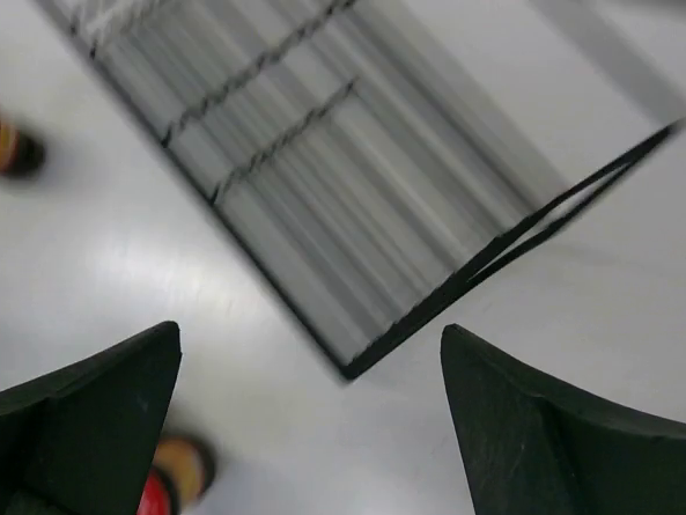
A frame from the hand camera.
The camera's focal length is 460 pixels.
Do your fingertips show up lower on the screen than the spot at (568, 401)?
no
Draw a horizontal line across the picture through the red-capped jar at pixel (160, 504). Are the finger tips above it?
yes
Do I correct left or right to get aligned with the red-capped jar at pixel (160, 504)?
left
